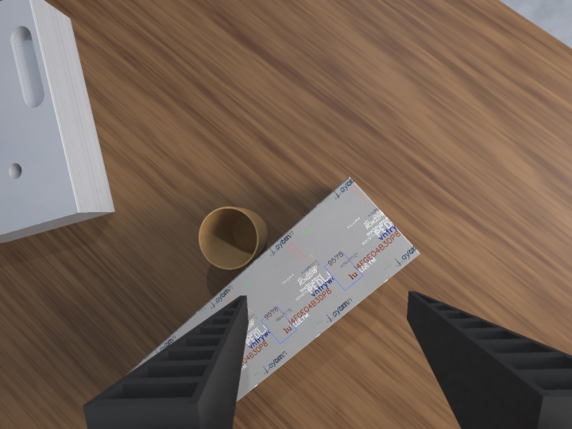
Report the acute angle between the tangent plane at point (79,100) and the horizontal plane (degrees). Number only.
90
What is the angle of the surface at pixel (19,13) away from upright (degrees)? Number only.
90
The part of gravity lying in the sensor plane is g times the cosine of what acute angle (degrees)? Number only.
80
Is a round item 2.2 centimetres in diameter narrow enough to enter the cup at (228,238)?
yes
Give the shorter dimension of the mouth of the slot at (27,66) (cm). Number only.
2.4
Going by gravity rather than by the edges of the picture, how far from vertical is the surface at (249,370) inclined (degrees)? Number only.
90
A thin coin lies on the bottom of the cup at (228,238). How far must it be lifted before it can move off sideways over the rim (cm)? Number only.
5.7
